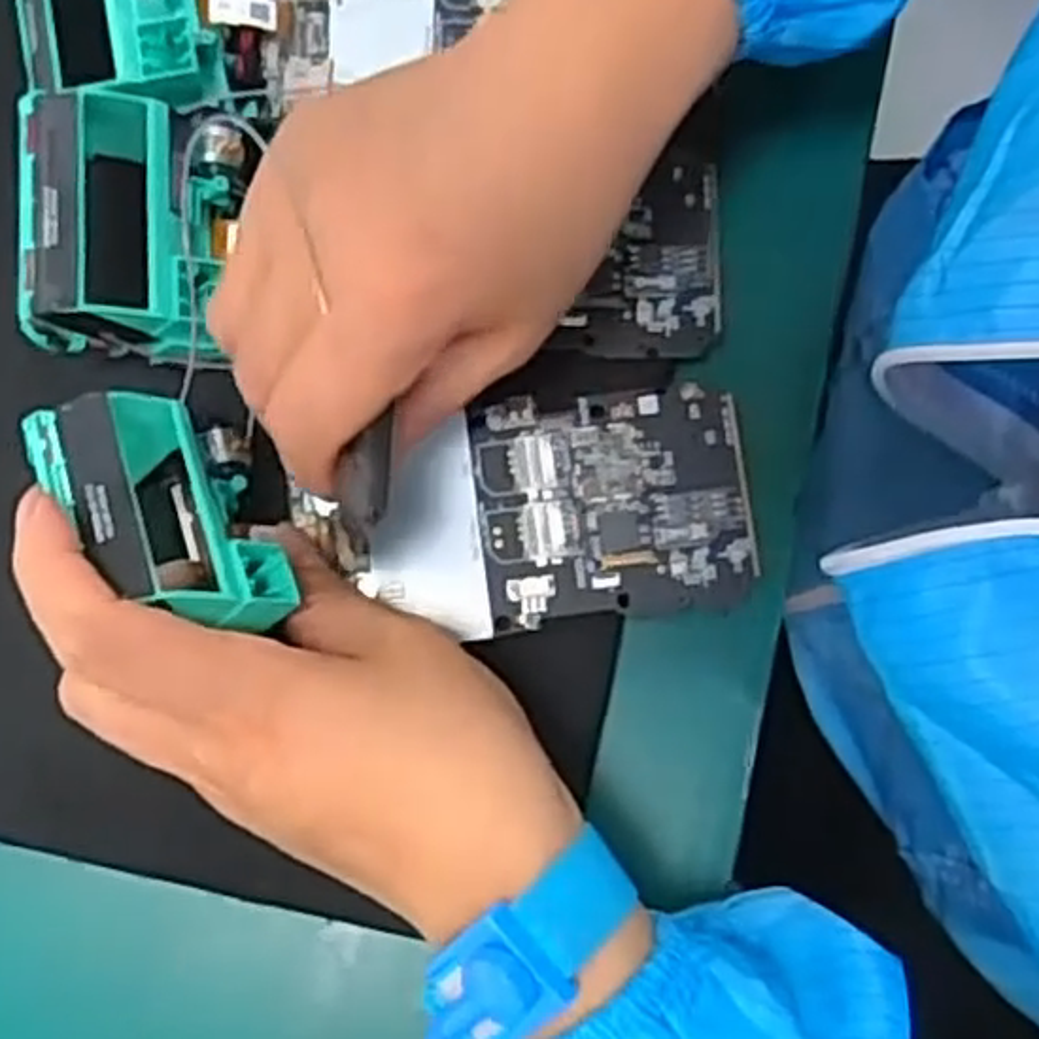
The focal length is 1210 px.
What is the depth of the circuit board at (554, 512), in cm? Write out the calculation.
Edges: (292, 518), (745, 452)
Physical size ≈ 13.2 cm
Size in the image = √((745 - 292)² + (518 - 452)²) = 458 px
Distance = focal length · physical size / size in the image = 1210 · 13.2 / 458 = 34.9 cm
